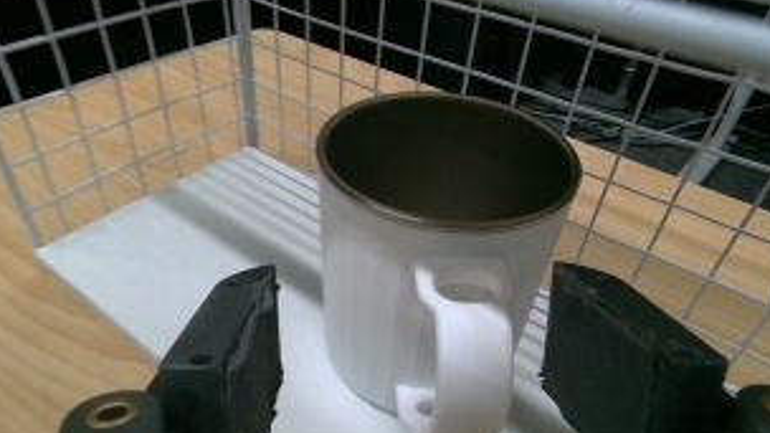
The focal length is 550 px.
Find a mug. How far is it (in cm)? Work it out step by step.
Position in the image: (452, 175)
Edge pixels: (373, 404), (468, 97)
Size in pixels = sqrt((468 - 373)**2 + (404 - 97)**2) = 321 px
Actual size ~ 12.7 cm
Depth = focal length * actual size / size in pixels = 550 * 12.7 / 321 = 21.8 cm
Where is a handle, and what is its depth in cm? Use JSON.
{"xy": [454, 414], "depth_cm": 14.6}
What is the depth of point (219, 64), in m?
0.53
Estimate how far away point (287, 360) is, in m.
0.24
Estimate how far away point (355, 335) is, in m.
0.20
